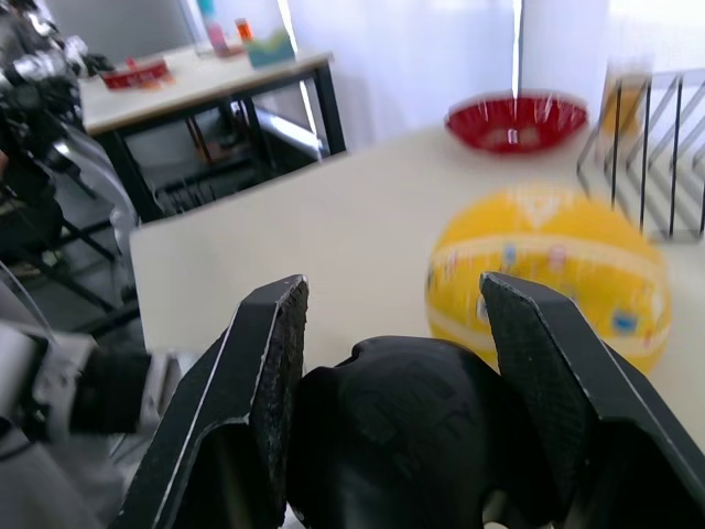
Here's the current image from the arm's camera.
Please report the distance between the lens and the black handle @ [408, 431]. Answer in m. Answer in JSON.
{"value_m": 0.065}
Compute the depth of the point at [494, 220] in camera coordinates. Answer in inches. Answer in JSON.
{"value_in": 11.7}
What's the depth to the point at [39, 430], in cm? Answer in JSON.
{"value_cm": 27.3}
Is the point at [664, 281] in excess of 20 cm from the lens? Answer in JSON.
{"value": true}
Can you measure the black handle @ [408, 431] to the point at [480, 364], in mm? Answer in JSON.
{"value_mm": 22}
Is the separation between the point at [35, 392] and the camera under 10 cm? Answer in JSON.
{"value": false}
